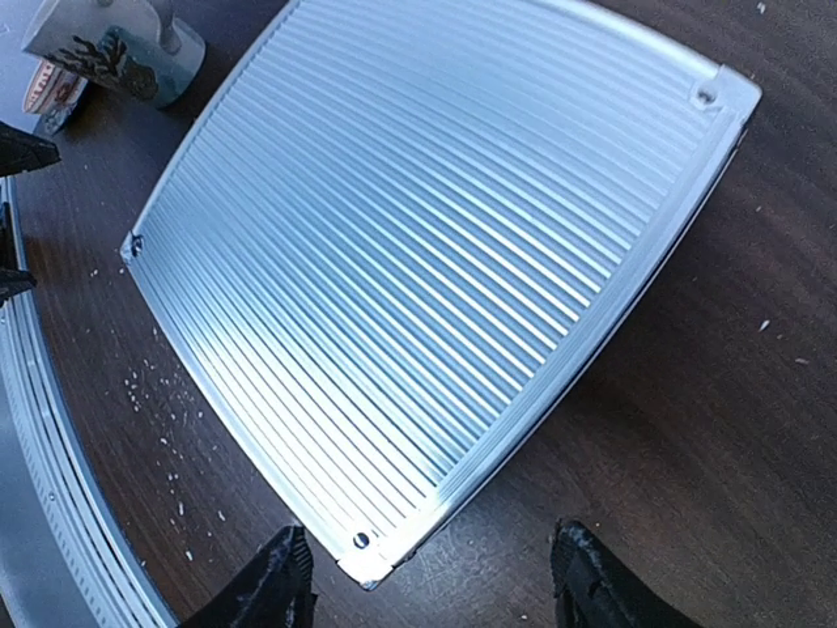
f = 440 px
Gripper-frame vertical error to the mug near (x=128, y=46)?
A) 17 cm down
B) 17 cm up
B)
side-to-side offset of the mug near (x=128, y=46) from fingertips
A) 22 cm right
B) 22 cm left
B)
tcp to the mug near (x=128, y=46) along the approach axis, how far
A) 35 cm
B) 23 cm
B)
